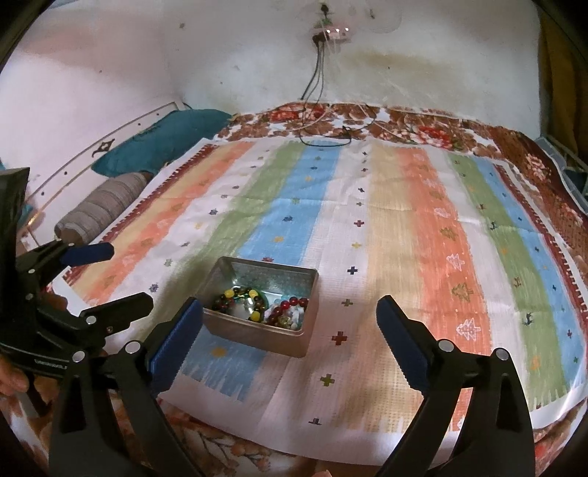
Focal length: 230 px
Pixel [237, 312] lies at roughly 31 centimeters from the camera.
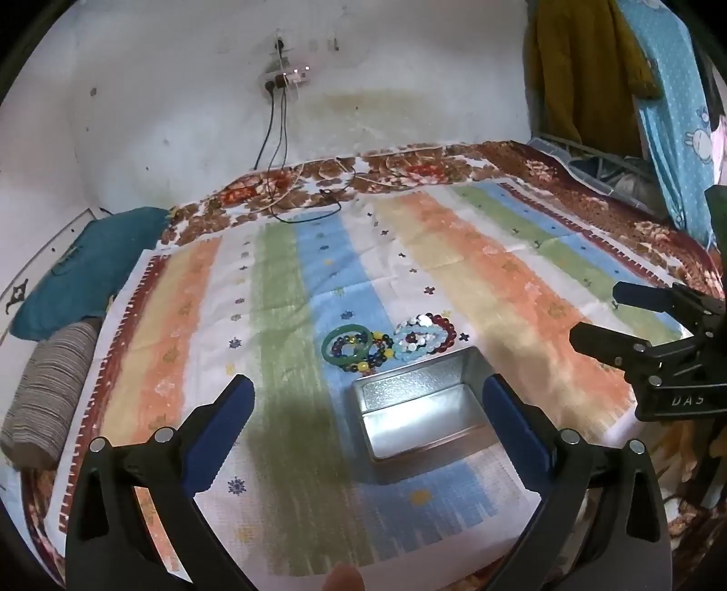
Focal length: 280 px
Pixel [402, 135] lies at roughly 101 centimeters from the camera.
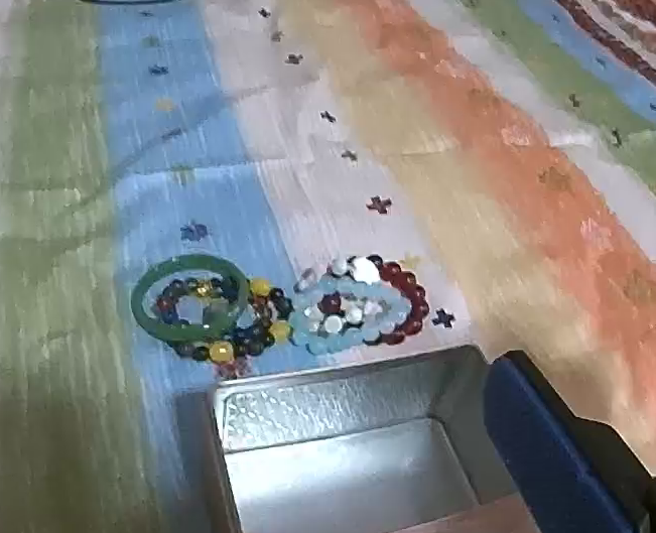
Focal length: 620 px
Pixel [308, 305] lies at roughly 40 centimeters from the camera.
